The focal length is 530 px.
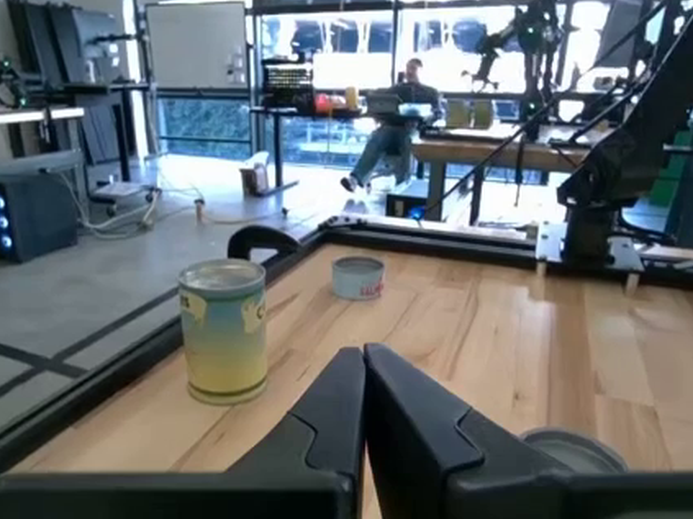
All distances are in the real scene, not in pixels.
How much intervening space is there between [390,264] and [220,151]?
4886 mm

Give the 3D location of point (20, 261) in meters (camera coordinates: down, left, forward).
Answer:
(0.008, 1.966, 3.062)

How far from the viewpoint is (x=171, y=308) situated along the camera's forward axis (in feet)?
8.31

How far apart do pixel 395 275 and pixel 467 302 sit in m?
0.11

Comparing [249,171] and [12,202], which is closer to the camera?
[12,202]

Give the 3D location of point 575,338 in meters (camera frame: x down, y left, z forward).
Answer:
(0.079, -0.228, 0.543)

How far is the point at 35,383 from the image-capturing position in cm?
186.0

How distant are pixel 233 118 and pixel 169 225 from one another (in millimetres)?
1717

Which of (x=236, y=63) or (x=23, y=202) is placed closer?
(x=23, y=202)

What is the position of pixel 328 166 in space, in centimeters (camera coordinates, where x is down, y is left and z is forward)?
(-85.7, 17.5, 492.1)

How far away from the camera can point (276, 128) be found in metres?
4.73

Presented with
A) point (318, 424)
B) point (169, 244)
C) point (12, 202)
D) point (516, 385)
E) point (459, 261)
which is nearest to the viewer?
point (318, 424)

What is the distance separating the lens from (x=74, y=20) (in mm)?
3595

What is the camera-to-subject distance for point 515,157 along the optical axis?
1.92m

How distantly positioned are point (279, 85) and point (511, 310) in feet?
13.98

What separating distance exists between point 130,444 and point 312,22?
4.69 m

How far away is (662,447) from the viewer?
0.38 metres

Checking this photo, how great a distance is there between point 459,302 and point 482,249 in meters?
0.16

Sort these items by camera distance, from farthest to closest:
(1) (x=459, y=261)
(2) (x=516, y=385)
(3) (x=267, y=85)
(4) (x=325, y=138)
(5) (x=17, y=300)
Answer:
1. (4) (x=325, y=138)
2. (3) (x=267, y=85)
3. (5) (x=17, y=300)
4. (1) (x=459, y=261)
5. (2) (x=516, y=385)

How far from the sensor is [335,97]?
4423 mm

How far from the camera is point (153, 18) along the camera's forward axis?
5.06m

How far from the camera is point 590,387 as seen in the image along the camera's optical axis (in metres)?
0.46

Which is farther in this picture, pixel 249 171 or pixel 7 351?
pixel 249 171
